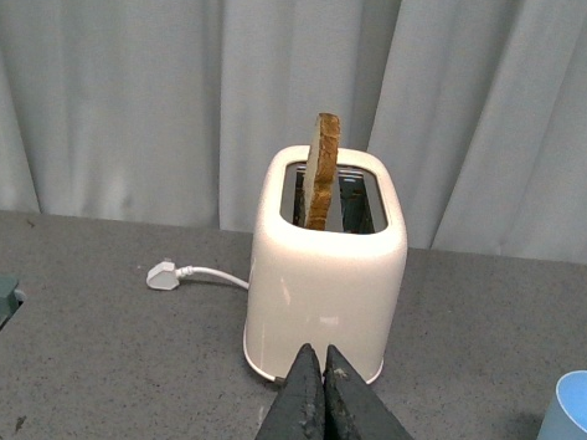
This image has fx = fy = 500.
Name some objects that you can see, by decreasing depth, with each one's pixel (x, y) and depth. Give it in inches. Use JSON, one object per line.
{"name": "white toaster", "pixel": [339, 285], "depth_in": 15.5}
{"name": "bread slice", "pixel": [322, 169], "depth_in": 14.6}

